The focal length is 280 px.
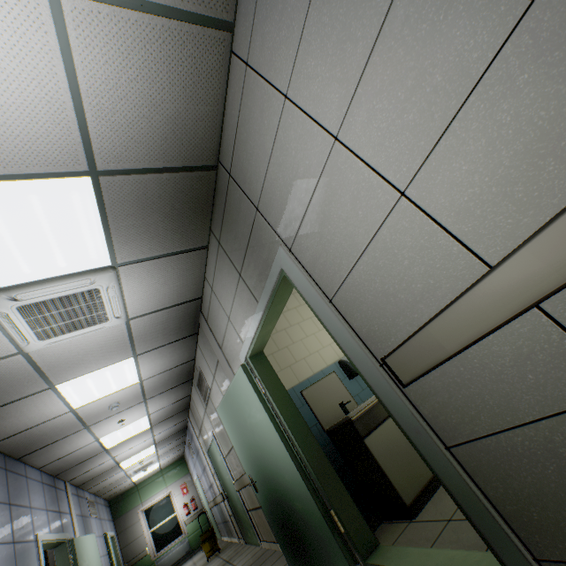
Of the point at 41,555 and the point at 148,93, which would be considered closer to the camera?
the point at 148,93

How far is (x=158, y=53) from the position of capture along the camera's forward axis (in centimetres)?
177

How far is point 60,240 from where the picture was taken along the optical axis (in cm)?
231

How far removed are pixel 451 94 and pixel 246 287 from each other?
7.15ft

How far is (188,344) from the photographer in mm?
4914

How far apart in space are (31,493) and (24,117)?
618cm

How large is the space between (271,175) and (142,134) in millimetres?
1000

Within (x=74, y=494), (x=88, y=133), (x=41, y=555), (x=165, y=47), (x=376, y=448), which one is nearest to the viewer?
(x=165, y=47)

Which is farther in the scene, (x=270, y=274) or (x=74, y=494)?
(x=74, y=494)

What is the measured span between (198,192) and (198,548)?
46.3 feet

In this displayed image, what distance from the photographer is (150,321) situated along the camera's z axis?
12.5ft

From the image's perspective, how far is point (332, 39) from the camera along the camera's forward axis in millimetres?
1338

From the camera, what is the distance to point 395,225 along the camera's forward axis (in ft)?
4.37

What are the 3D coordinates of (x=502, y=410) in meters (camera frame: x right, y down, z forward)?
(0.91, 0.53, 1.17)

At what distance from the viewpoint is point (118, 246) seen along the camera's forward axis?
2660mm

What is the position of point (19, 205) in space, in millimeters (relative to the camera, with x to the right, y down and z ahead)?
(-1837, -540, 1976)

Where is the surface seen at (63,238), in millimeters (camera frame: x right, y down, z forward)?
(-1797, -365, 2314)

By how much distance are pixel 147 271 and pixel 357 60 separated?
8.96 ft

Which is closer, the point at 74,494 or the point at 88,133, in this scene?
the point at 88,133

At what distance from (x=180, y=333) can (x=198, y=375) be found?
1.60m

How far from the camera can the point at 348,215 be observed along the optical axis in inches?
60.9

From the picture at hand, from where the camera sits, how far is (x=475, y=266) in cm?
111

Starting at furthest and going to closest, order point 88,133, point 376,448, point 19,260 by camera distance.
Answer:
1. point 376,448
2. point 19,260
3. point 88,133
